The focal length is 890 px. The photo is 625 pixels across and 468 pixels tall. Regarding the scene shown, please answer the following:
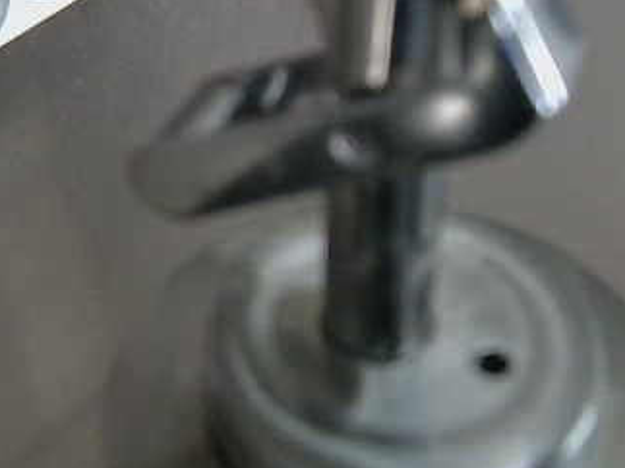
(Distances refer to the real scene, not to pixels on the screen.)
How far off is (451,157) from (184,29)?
0.625ft

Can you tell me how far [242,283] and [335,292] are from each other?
0.84 inches

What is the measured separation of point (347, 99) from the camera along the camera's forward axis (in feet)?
0.377

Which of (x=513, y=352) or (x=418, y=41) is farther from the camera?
(x=513, y=352)

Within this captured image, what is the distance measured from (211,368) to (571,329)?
58 mm

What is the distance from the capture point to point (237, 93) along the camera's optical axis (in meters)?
0.133

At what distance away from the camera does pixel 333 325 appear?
141mm

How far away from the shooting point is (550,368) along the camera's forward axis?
141 mm

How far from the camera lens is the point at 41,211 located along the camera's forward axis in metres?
0.259

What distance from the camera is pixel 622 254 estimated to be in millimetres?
529

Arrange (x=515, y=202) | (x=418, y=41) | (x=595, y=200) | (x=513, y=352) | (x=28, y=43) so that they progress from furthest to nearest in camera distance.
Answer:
1. (x=595, y=200)
2. (x=515, y=202)
3. (x=28, y=43)
4. (x=513, y=352)
5. (x=418, y=41)

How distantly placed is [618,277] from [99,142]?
0.360 meters

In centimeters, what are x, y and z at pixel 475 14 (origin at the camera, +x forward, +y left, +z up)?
(11.3, -2.1, 2.8)

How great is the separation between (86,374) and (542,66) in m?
0.202

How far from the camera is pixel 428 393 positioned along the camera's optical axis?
0.136 meters

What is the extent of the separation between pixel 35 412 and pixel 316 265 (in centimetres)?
15.0

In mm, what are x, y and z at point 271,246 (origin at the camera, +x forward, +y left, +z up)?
(157, 7, -2)

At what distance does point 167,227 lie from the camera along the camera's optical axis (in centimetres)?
29.3

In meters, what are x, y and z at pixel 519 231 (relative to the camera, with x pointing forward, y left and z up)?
(0.443, -0.101, 0.002)

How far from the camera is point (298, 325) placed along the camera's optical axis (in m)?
0.146

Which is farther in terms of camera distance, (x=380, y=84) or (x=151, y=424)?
(x=151, y=424)

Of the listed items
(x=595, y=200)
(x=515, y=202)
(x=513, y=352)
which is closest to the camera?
(x=513, y=352)
